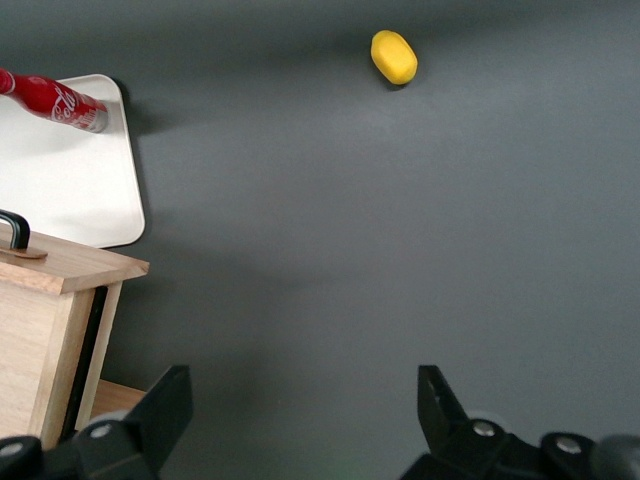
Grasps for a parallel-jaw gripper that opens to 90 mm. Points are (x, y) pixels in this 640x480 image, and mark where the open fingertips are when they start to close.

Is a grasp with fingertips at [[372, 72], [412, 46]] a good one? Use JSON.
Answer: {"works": true}

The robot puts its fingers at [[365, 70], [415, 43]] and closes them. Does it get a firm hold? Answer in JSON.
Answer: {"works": true}

